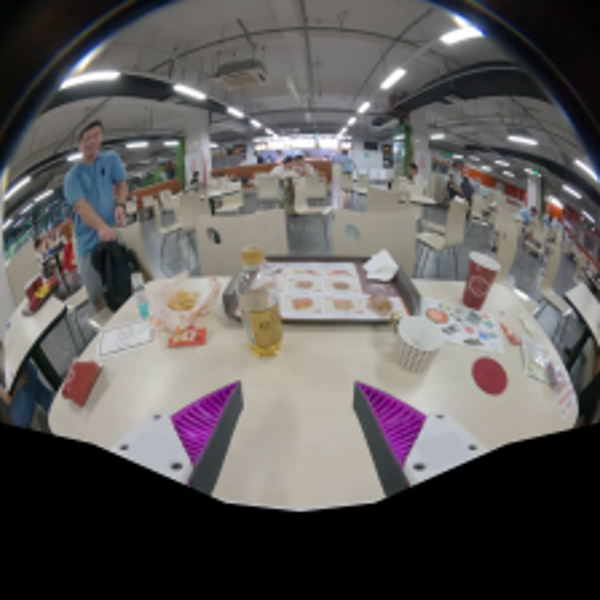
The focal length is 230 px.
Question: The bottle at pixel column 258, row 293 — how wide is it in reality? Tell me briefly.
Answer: I'd say 0.052 m.

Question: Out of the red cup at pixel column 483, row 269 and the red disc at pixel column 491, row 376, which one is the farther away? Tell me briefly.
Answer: The red cup is further away.

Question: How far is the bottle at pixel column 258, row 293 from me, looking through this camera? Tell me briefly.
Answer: Approximately 0.309 m.

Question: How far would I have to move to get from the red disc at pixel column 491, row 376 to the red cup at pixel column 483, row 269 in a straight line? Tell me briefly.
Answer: Roughly 0.242 m in a straight line.

